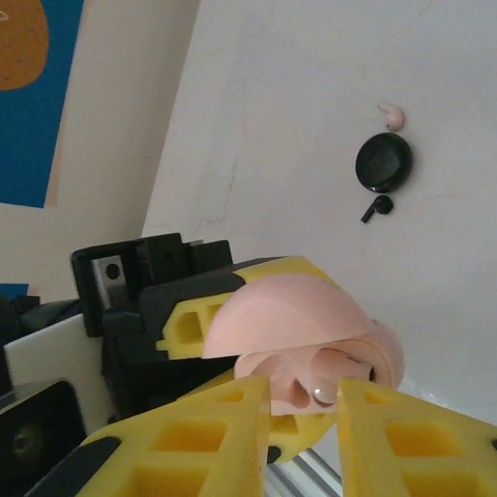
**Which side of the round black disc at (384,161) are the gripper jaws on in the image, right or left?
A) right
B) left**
B)

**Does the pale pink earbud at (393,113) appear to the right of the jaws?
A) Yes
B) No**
A)

